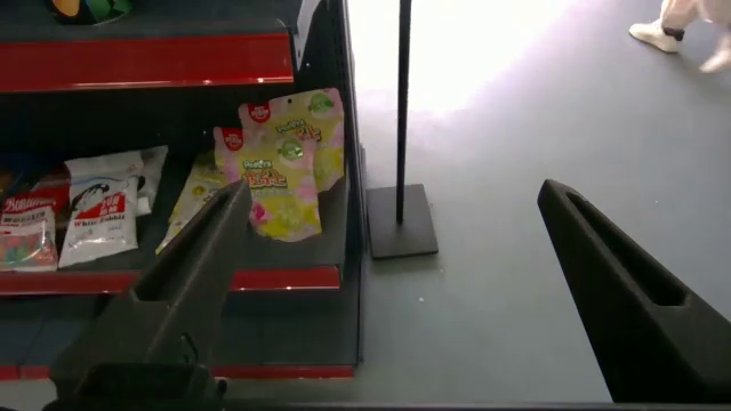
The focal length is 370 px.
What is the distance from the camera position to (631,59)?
1802mm

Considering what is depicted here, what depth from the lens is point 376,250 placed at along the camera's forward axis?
1210 millimetres

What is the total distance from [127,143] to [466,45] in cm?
169.0

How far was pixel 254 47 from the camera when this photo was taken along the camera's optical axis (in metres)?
0.32

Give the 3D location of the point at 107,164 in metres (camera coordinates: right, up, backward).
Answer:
(-0.512, 0.082, -0.740)

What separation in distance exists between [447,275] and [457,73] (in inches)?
42.25

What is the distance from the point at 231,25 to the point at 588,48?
207.8 cm

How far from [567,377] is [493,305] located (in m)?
0.26

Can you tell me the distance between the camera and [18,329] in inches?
40.65

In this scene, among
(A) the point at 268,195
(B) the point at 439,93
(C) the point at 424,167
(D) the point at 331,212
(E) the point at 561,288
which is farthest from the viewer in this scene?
(B) the point at 439,93

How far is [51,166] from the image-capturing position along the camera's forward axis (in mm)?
804

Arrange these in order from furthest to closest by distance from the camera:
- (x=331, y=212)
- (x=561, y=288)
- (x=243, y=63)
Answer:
(x=561, y=288)
(x=331, y=212)
(x=243, y=63)

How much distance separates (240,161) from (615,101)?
1.72 meters

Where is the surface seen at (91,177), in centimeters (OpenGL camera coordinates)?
(-53.5, 5.6, -72.8)

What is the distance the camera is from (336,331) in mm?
972

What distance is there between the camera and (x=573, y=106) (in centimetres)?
163.9

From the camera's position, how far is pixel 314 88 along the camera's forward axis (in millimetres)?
701

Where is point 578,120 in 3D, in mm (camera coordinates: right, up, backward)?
(910, 365, -1592)

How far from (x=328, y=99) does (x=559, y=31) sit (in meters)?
1.87

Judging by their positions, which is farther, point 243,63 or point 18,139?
point 18,139

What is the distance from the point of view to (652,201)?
1.37 meters

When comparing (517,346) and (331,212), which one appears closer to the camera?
(331,212)

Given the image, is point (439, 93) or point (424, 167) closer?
point (424, 167)
